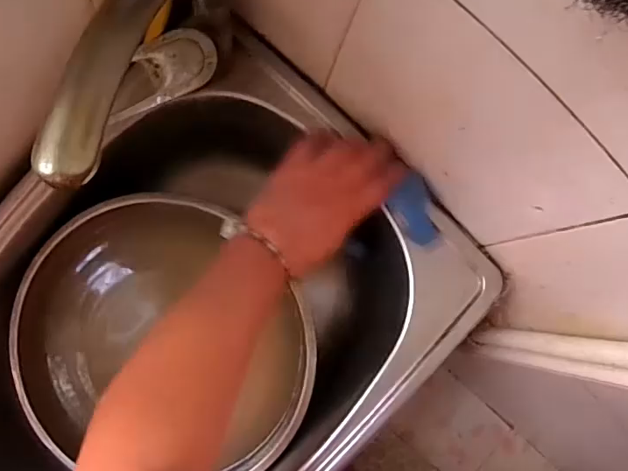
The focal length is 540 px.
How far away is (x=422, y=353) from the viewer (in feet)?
1.49

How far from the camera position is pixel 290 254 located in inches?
16.21

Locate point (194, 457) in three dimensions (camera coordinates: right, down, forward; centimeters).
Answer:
(-6.9, 12.7, 28.5)

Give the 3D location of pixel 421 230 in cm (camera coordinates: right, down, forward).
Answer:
(9.1, -0.5, 45.2)

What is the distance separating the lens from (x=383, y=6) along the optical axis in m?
0.30

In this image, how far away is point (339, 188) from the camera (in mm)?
410

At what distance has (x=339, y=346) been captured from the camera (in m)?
0.56

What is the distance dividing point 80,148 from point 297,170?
23.1 cm

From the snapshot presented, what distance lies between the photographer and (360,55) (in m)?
0.37

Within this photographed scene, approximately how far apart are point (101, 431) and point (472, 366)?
39.59 inches

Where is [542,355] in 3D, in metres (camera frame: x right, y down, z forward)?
(0.216, 0.113, 0.469)

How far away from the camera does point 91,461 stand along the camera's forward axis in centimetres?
24.8

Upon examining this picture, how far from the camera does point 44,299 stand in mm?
488

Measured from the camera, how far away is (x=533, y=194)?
1.127 ft
